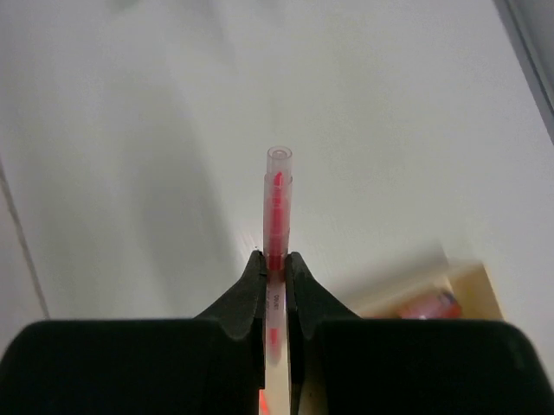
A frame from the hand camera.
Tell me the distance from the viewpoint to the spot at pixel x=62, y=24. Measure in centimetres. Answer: 38.3
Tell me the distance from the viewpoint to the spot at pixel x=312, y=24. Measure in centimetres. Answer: 43.7
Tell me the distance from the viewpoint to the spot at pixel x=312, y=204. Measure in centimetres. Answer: 41.7
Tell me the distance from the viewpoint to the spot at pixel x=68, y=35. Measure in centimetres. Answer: 38.3
